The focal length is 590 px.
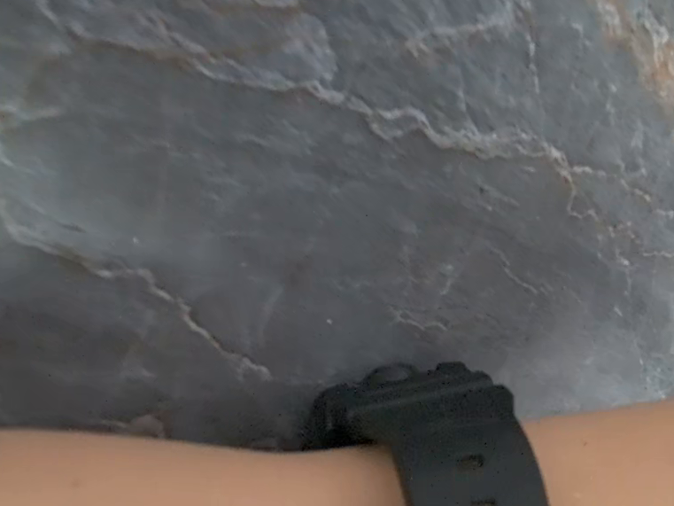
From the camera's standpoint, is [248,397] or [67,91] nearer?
[67,91]

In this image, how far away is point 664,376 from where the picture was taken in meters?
0.165

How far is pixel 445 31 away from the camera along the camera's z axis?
0.113 meters

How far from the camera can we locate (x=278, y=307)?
4.69 inches

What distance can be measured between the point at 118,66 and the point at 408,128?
0.048 m

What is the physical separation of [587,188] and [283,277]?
72 mm

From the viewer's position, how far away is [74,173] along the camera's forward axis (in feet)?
0.337

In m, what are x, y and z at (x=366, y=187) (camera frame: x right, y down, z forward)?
(0.007, -0.011, 0.117)

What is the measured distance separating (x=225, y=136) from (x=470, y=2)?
0.050 meters

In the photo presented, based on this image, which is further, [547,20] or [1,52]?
[547,20]

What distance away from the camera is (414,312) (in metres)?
0.129

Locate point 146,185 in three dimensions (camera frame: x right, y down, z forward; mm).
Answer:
(-29, -9, 106)

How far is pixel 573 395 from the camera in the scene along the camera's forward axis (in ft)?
0.506

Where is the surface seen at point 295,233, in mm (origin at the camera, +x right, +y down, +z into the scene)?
(-6, -3, 116)

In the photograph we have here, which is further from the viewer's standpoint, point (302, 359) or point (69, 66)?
point (302, 359)

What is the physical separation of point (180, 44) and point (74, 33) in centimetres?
1.3

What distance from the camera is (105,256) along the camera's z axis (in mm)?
107

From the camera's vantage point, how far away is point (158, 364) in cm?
11.5

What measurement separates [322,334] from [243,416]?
2.2 centimetres

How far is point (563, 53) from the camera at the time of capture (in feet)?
0.398

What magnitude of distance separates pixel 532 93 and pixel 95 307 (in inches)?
3.53
